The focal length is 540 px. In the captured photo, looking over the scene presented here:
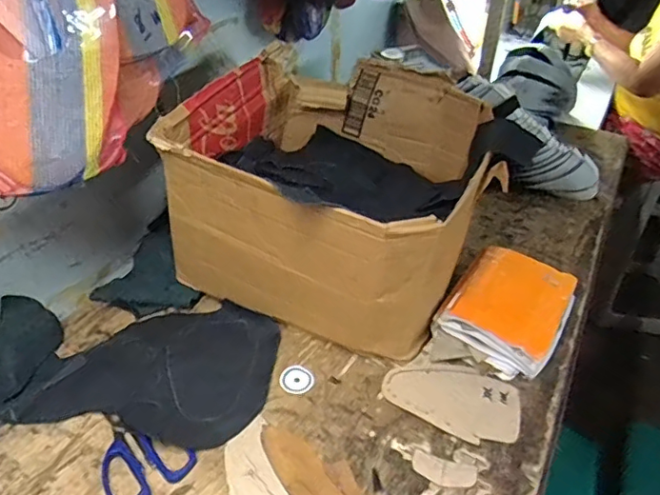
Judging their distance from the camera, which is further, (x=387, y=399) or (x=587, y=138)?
(x=587, y=138)

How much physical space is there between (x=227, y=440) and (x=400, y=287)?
0.249 metres

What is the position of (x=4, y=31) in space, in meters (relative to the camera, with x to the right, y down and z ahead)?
(-0.270, -0.179, 0.450)

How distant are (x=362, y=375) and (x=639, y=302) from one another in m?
1.629

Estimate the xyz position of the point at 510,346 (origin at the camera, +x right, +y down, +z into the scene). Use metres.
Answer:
(0.217, 0.118, 0.651)

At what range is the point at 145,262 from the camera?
0.822m

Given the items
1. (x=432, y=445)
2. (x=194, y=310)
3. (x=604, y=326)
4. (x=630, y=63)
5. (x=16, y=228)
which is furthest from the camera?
(x=604, y=326)

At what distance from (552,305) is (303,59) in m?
0.731

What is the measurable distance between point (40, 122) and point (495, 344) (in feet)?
1.770

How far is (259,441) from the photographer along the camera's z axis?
22.74 inches

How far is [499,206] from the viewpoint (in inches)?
39.19

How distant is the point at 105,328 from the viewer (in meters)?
0.722

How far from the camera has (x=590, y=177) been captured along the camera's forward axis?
1.008 meters

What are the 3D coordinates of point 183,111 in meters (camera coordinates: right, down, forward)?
(-0.180, -0.166, 0.665)

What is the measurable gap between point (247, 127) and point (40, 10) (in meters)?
0.374

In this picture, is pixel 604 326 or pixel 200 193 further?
pixel 604 326

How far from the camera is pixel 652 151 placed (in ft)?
4.920

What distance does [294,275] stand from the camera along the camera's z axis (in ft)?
2.070

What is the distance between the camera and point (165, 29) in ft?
1.977

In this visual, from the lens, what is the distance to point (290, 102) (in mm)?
902

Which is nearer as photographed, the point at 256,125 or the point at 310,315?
the point at 310,315

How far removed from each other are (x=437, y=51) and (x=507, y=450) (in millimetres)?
1063

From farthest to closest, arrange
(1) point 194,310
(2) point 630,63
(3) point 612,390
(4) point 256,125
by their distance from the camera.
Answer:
1. (3) point 612,390
2. (2) point 630,63
3. (4) point 256,125
4. (1) point 194,310
